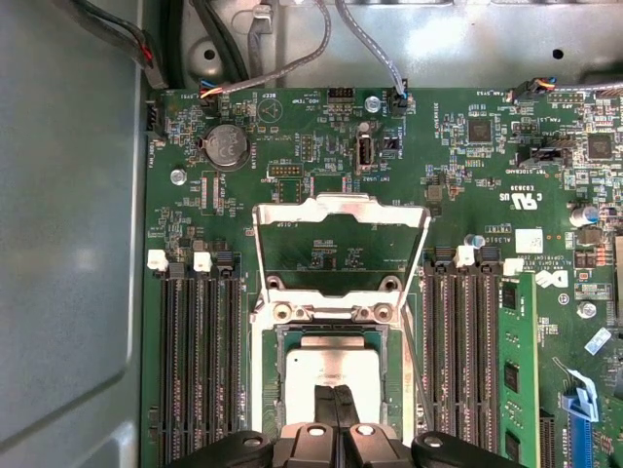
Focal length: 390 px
delta depth point 213,358 vs point 18,57, in inches? Just the number. 2.7
